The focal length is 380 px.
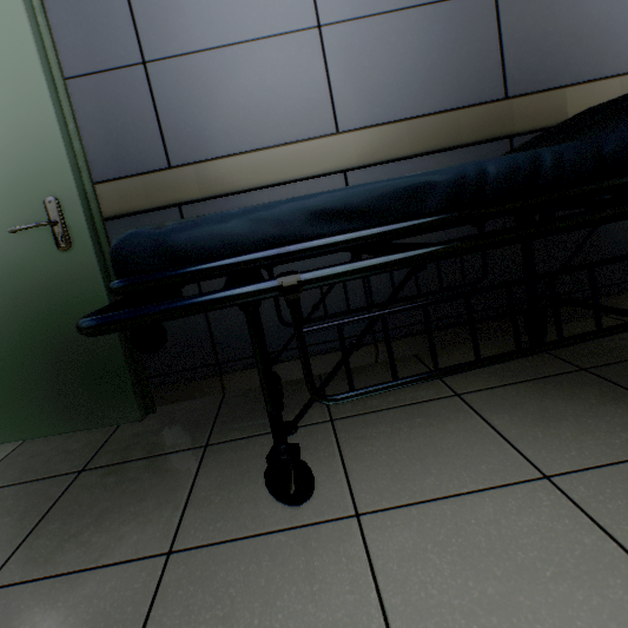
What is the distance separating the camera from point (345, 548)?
93 cm

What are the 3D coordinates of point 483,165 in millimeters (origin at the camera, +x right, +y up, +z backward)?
(416, 371, -940)

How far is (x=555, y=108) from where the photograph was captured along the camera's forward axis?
1767 mm

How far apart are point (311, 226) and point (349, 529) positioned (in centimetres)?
76

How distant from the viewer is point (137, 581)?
94 cm

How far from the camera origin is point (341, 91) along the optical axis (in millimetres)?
1710

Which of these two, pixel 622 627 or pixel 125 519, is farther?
pixel 125 519

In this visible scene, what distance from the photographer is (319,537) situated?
976mm

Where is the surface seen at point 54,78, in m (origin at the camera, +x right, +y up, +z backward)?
(-1.08, 0.98, -1.44)

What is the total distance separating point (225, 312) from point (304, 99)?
1090 mm

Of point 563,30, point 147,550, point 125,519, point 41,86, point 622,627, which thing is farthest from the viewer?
point 563,30

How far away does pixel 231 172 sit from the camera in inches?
66.7

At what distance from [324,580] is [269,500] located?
1.03 feet

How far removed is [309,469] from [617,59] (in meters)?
2.29

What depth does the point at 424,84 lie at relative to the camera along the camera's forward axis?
1738 millimetres

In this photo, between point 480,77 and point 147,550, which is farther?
point 480,77

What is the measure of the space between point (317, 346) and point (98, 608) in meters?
1.31

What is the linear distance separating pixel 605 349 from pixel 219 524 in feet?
5.48

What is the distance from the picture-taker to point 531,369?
64.2 inches

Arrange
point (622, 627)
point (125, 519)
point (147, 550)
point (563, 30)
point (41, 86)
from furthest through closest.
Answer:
1. point (563, 30)
2. point (41, 86)
3. point (125, 519)
4. point (147, 550)
5. point (622, 627)

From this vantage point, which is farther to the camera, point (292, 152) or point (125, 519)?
point (292, 152)

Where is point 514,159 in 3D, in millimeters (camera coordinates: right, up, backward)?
(495, 388, -950)

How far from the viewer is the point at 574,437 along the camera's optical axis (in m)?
1.18
